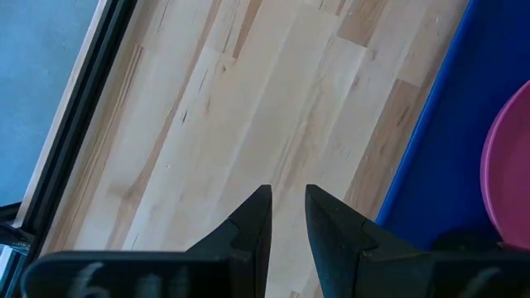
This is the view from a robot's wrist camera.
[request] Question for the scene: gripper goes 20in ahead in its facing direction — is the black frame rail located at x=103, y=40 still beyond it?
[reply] no
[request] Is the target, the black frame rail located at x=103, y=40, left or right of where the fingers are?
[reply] left
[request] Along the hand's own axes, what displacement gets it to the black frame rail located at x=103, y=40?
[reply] left 8.1in / up 2.9in / forward 9.7in
